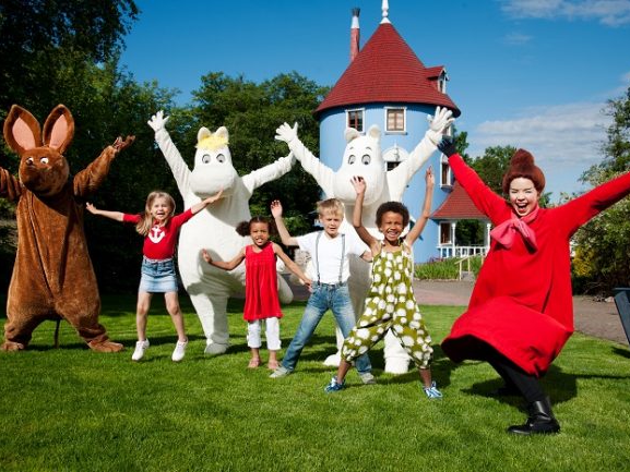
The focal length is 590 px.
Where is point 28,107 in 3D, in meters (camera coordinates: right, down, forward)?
(-6.05, -2.72, 12.58)

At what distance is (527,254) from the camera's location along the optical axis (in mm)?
4109

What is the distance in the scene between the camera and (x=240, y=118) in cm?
2598

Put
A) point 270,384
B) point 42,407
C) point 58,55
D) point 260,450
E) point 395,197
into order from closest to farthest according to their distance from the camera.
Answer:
point 260,450 < point 42,407 < point 270,384 < point 395,197 < point 58,55

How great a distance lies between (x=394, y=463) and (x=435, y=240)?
2273 centimetres

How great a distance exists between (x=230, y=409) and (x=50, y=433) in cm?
117

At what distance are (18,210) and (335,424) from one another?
4.18 meters

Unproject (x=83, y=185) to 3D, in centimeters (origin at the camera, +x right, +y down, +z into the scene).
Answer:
(-240, -52, 616)

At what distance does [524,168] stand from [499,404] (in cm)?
176

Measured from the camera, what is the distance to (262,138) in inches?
1010

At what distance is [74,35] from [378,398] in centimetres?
1161

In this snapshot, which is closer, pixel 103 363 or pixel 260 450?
pixel 260 450

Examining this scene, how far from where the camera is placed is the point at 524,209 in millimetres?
4242

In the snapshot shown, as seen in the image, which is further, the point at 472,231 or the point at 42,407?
the point at 472,231

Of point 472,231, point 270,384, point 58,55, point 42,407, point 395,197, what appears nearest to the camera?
point 42,407

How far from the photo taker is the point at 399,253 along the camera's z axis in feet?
15.5

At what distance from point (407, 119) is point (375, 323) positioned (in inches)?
805

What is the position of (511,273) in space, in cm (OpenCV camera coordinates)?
(138, 26, 416)

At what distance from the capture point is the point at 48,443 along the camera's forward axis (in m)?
3.33

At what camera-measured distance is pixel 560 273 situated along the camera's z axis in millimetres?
4069

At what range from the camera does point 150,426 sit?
3.67m

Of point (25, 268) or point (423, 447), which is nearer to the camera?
point (423, 447)

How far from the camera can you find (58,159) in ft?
19.6
